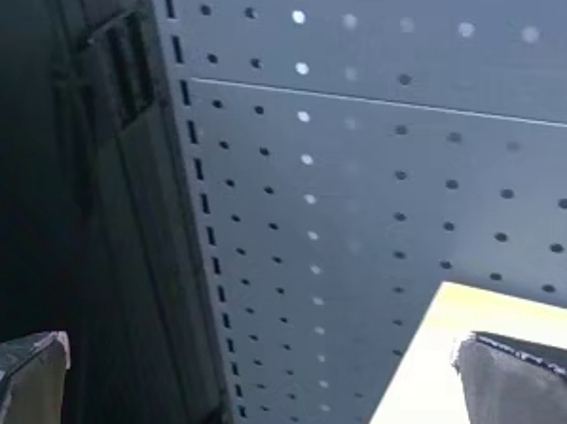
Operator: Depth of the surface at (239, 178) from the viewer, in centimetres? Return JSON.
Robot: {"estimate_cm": 48.1}
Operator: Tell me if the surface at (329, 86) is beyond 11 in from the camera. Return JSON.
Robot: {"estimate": true}
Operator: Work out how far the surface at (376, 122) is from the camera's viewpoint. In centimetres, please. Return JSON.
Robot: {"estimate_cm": 40.0}
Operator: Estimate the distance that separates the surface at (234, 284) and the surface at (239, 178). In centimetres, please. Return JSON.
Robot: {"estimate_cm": 10.3}
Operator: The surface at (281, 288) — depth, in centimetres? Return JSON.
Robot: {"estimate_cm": 52.6}
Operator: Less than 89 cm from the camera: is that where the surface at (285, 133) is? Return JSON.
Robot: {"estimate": true}
